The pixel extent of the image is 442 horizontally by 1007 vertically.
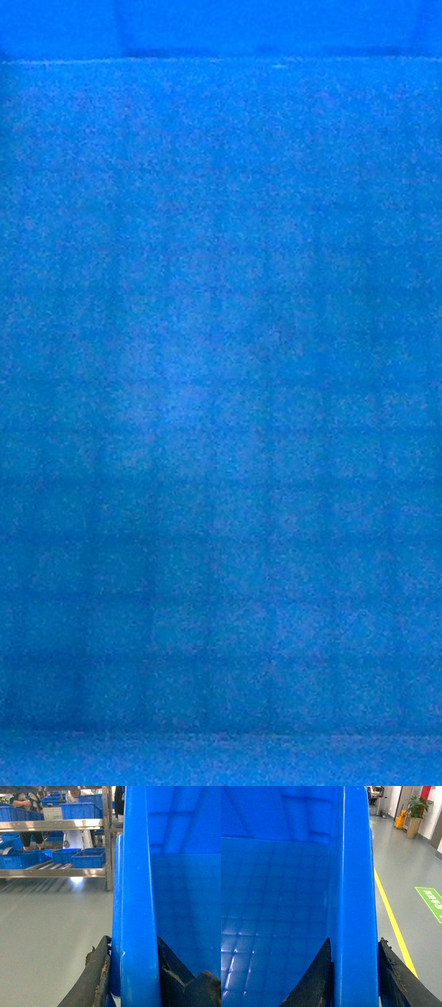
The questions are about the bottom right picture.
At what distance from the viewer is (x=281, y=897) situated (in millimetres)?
248

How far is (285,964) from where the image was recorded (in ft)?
0.69

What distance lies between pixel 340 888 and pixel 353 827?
0.128 feet

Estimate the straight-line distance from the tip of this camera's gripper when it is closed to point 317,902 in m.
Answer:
0.15

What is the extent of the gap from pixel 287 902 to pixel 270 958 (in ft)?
0.24

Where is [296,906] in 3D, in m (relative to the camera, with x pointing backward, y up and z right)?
(-0.243, -0.013, -0.045)

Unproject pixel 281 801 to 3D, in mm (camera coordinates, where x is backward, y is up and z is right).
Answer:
(-217, 110, -57)

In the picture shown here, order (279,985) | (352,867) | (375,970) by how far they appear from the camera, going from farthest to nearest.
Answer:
1. (279,985)
2. (352,867)
3. (375,970)

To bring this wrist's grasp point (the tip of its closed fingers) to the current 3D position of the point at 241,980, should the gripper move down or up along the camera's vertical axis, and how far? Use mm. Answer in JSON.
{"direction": "down", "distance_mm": 69}

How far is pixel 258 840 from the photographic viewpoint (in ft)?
0.93

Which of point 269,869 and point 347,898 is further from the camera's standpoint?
point 269,869

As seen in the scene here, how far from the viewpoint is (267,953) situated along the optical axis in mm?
214

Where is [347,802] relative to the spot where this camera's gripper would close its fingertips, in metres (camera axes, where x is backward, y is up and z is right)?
(-0.012, 0.082, -0.002)

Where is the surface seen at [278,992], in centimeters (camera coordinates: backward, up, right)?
(-21.3, -11.2, -6.2)

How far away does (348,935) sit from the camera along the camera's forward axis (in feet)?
0.24

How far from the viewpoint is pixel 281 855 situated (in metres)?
0.28

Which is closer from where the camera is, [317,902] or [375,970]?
[375,970]

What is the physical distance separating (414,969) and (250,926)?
5.033ft

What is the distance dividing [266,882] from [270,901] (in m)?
0.03

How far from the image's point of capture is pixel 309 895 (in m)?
0.25

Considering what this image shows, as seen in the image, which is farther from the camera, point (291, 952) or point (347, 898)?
point (291, 952)

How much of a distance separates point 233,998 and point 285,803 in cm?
22.5

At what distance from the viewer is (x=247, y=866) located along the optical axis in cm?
26.6

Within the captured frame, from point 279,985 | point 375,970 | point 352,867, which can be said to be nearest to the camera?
point 375,970

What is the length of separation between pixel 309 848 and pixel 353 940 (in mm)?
229

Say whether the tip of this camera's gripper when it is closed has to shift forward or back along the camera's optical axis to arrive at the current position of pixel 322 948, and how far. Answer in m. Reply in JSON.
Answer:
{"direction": "back", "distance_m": 0.023}

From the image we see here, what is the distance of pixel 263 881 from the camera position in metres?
0.26
